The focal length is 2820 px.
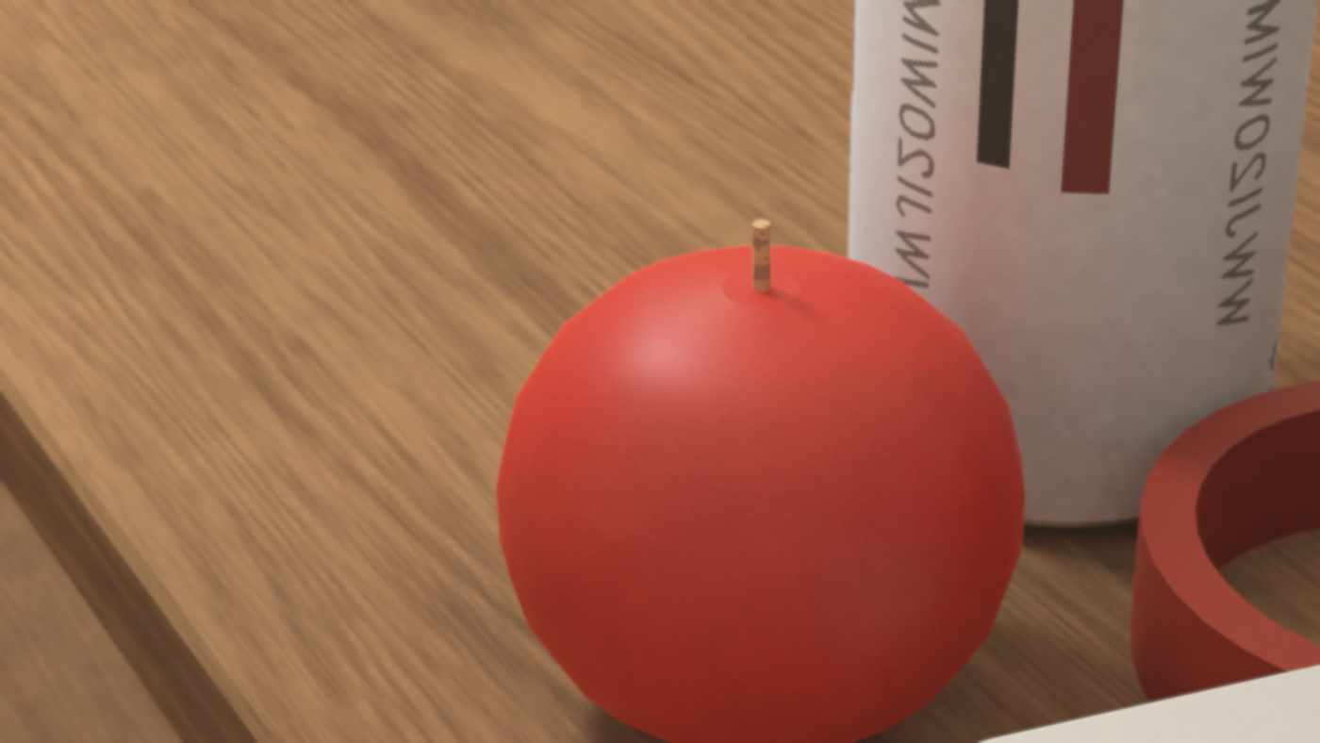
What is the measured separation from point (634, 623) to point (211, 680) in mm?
89

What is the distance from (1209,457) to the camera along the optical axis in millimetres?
448

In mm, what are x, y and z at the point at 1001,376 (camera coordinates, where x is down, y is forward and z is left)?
(1, 456, -55)

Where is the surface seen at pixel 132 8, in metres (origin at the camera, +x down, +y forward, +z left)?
(-0.086, 0.667, 0.125)

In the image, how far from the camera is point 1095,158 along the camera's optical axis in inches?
17.03

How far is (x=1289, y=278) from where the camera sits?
54.7 centimetres

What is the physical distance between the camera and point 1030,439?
460mm

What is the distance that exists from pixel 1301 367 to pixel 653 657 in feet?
0.589

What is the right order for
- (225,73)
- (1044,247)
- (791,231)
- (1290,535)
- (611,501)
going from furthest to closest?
(225,73), (791,231), (1290,535), (1044,247), (611,501)

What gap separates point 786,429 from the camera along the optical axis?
0.382 metres

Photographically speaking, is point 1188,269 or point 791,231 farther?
point 791,231

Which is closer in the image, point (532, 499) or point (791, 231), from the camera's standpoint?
point (532, 499)

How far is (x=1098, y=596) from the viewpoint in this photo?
0.457m

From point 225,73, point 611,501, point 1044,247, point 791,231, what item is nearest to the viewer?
point 611,501

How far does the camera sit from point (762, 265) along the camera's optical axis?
39.7cm

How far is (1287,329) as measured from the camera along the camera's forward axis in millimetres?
530

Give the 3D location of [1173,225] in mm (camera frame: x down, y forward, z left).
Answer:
(-23, 440, -80)

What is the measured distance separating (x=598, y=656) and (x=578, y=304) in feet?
0.511

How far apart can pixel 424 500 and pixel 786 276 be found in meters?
0.107

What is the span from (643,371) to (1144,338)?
99 millimetres

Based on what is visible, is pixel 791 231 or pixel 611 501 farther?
pixel 791 231

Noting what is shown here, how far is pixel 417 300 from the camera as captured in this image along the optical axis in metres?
0.544

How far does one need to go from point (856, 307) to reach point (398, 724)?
3.87 inches
